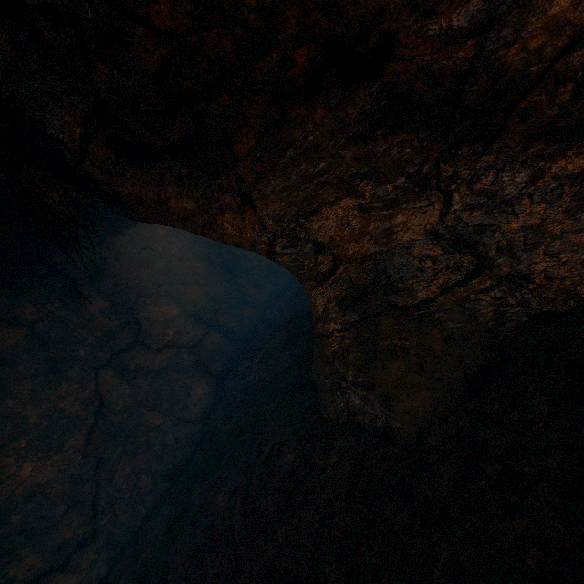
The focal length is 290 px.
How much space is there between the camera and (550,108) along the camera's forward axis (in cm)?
199

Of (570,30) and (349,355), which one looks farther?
(349,355)

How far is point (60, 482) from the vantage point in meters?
5.15

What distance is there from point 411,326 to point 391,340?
0.83ft

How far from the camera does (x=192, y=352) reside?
7.99 meters

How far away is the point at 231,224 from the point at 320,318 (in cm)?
149

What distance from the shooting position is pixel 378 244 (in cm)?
312

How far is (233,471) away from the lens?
4301 mm

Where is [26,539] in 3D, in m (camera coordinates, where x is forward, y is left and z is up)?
(4.55, 4.13, -3.86)

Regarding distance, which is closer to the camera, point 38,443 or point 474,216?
point 474,216

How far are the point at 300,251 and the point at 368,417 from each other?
1890mm

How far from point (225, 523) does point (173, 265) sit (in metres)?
7.29

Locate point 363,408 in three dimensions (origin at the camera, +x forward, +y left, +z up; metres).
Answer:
(3.10, -0.76, -1.24)

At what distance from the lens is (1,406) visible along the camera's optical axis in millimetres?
4867

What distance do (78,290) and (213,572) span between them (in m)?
5.22

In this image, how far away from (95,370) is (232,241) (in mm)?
5086

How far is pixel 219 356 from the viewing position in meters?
7.98

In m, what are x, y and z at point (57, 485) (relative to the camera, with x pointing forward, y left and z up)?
(5.11, 4.11, -3.40)

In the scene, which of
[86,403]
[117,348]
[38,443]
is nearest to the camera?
[38,443]

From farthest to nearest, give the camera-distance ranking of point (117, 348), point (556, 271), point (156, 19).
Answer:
point (117, 348), point (556, 271), point (156, 19)

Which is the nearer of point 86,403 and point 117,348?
point 86,403

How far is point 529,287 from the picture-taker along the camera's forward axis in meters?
2.52

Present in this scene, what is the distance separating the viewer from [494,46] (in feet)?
5.86
